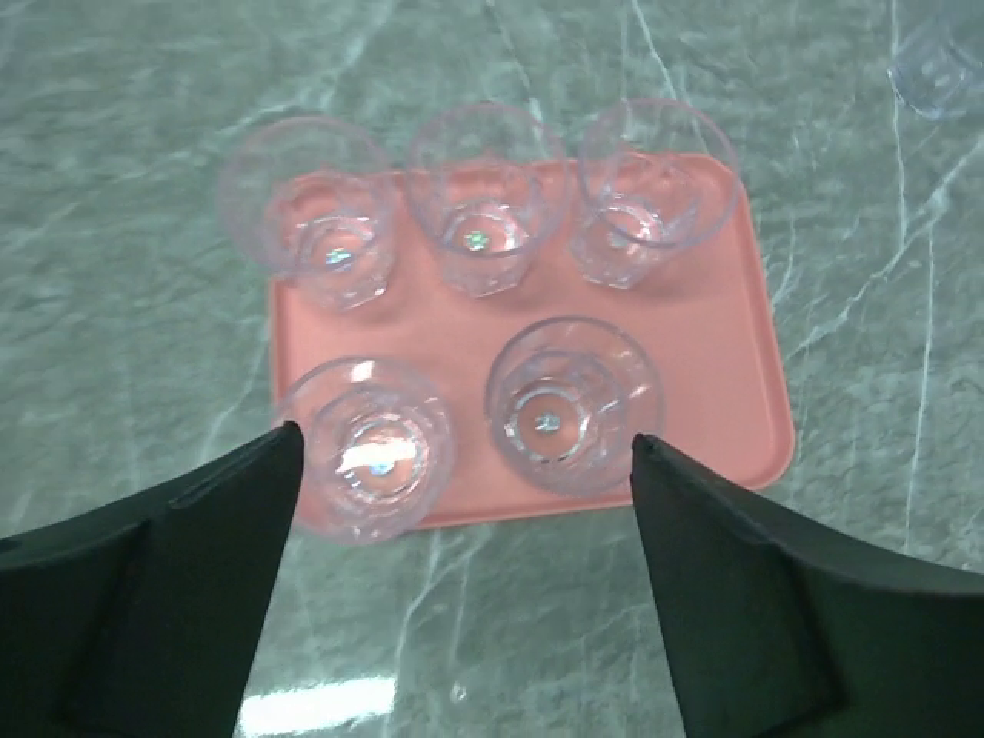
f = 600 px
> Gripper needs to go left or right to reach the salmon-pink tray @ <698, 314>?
right
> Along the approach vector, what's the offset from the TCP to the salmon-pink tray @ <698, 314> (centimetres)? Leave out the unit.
19.4
